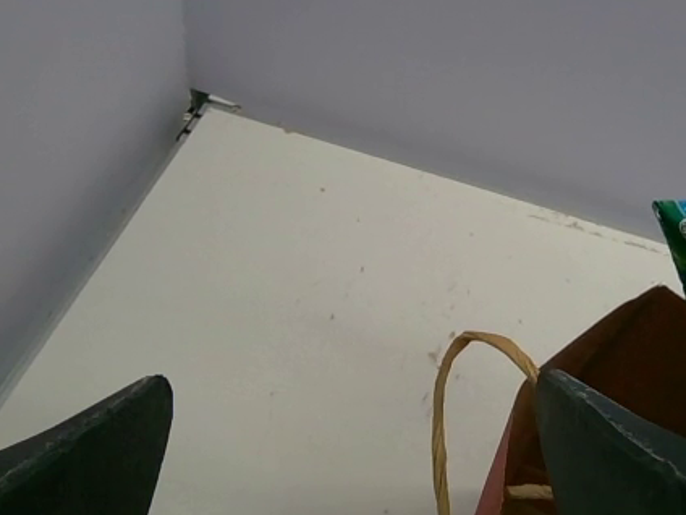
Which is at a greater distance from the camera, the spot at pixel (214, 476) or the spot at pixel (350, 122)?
Looks like the spot at pixel (350, 122).

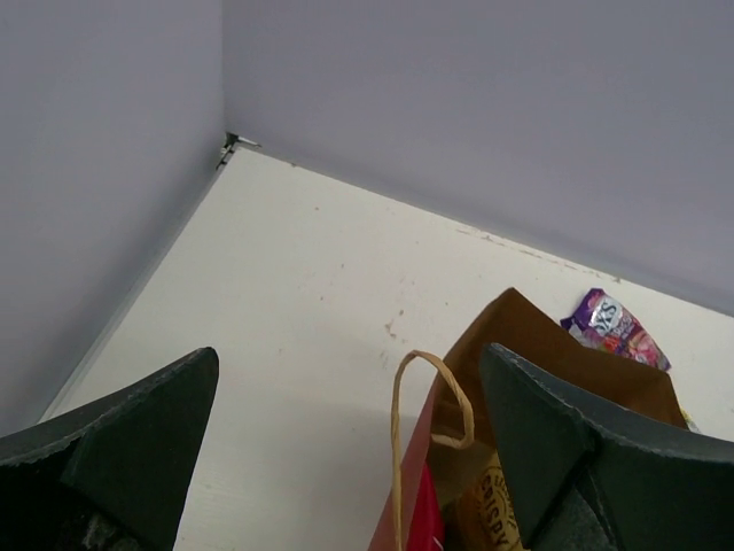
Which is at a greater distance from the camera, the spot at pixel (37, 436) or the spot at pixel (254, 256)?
Looks like the spot at pixel (254, 256).

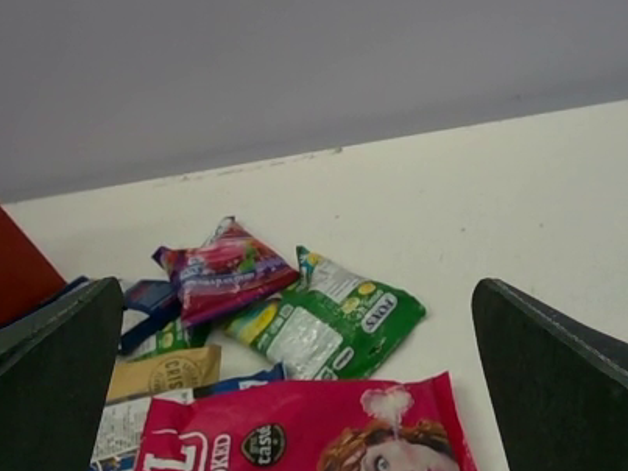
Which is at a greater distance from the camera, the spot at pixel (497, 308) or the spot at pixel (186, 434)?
Looks like the spot at pixel (186, 434).

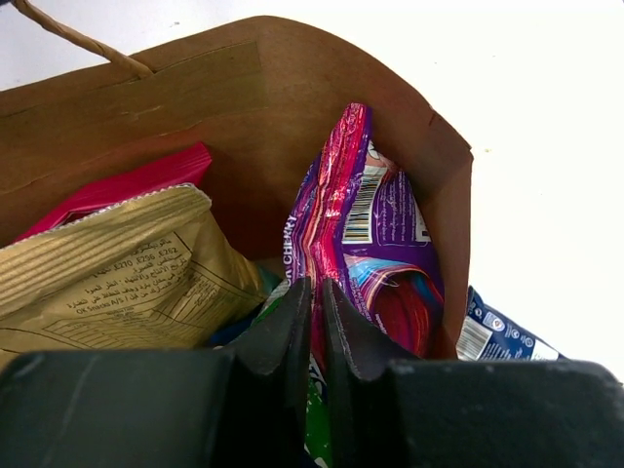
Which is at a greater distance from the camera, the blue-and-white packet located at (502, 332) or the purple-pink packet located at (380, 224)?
Looks like the blue-and-white packet.

